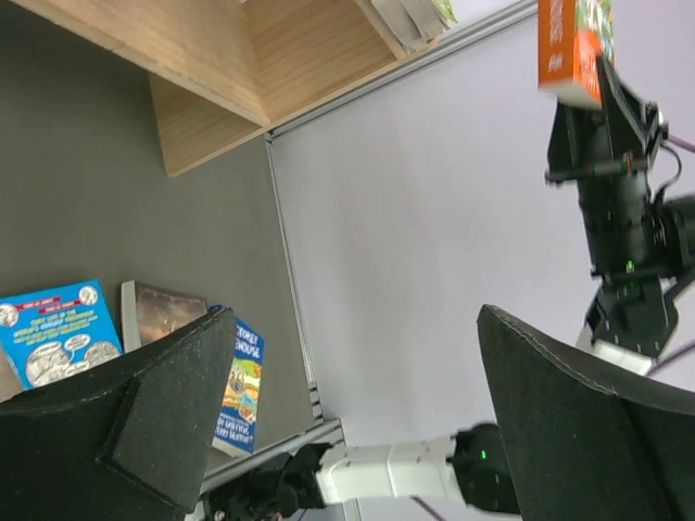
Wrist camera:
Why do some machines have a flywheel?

A flywheel stores rotational energy and helps keep the machine's speed steady.

Compute the norm of the vector from the spot at pixel (32, 170) to the orange book at (570, 49). Measure in millimeters.

around 569 mm

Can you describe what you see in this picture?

Between two dark gripper fingers, I see colourful books on a grey surface, a wooden shelf, a pale panel, and black-and-white robot arms, one of them holding an orange book.

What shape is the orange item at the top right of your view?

A rectangular block

For this image, determine the depth of the orange book at (570, 49). Measure in millimeters.

around 272 mm

Work out whether the spot at pixel (328, 118) or the spot at pixel (37, 140) is the more distant one.

the spot at pixel (328, 118)

camera-to-spot at pixel (467, 200) minus camera-to-spot at pixel (142, 203) (millimeters)?

around 249 mm

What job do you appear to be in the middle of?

Handling books near a shelf

